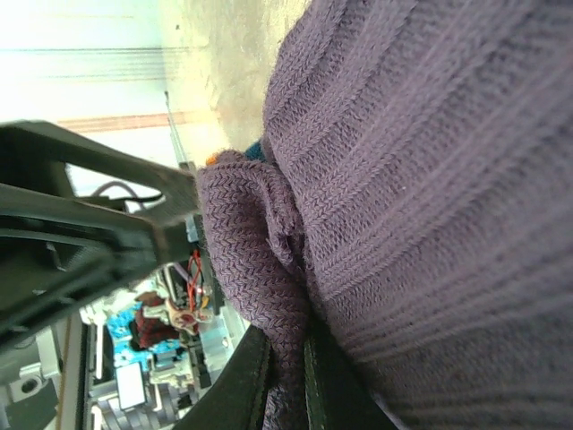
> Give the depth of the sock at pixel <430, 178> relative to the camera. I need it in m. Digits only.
0.051
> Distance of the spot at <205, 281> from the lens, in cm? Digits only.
34.1
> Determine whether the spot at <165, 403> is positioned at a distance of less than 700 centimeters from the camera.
Yes
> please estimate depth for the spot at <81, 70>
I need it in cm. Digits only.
52.6
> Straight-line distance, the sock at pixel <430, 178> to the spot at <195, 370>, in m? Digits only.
3.438
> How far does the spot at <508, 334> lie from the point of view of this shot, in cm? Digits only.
4.7
